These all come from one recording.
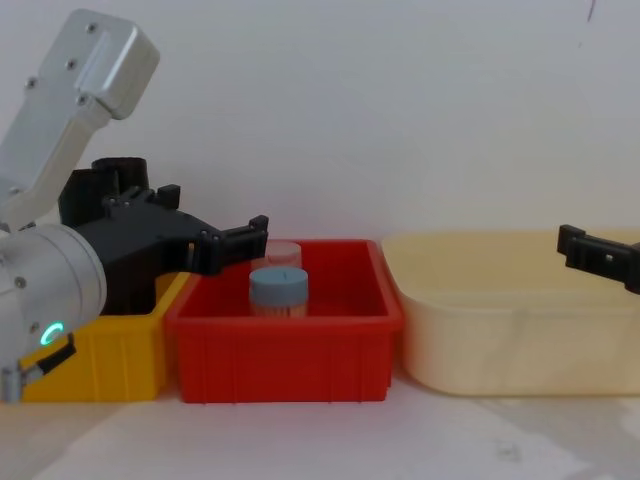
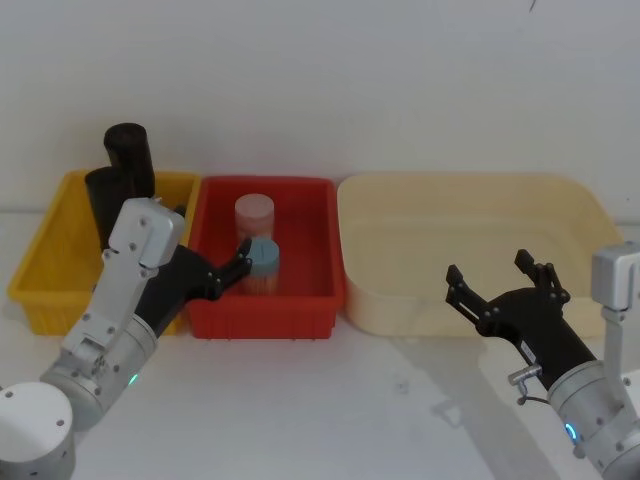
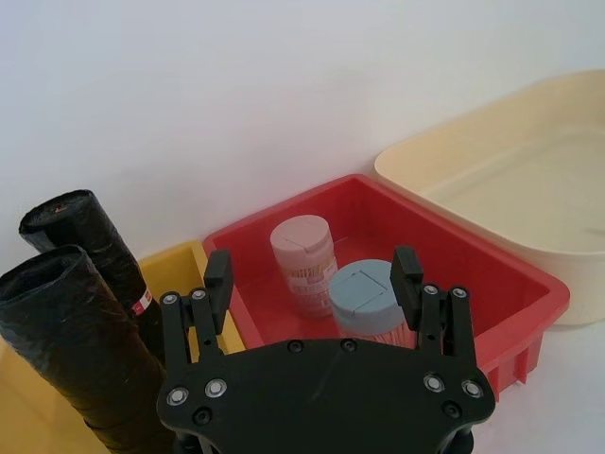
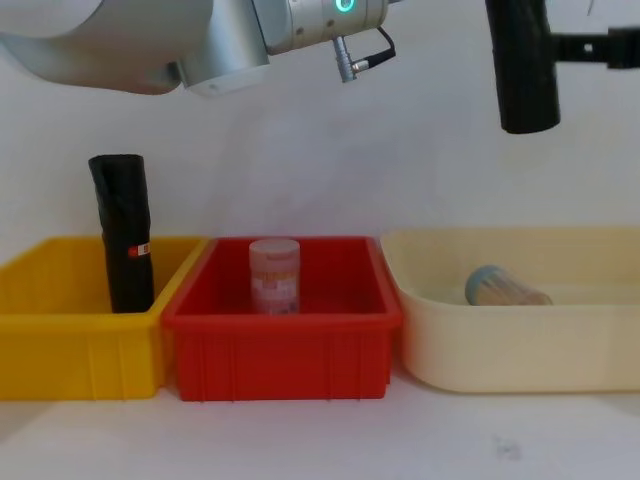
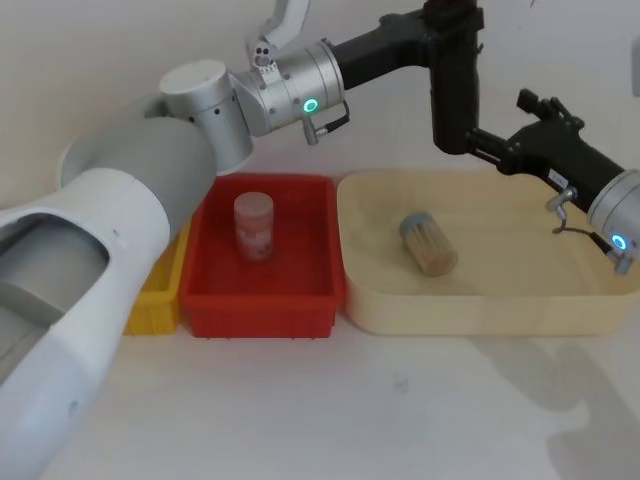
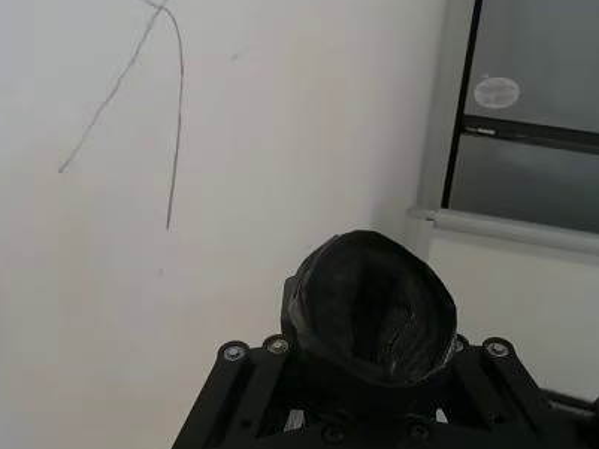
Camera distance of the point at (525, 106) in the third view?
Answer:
The point at (525, 106) in the third view is at a depth of 0.469 meters.
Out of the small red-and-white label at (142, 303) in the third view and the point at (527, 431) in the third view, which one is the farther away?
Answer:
Of the small red-and-white label at (142, 303) in the third view and the point at (527, 431) in the third view, the one with the larger depth is the small red-and-white label at (142, 303) in the third view.
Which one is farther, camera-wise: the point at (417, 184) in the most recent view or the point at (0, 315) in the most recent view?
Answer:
Depth comparison of the point at (417, 184) in the most recent view and the point at (0, 315) in the most recent view: the farther is the point at (417, 184) in the most recent view.
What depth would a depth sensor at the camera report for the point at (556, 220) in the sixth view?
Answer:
The image puts the point at (556, 220) in the sixth view at a depth of 1.135 meters.
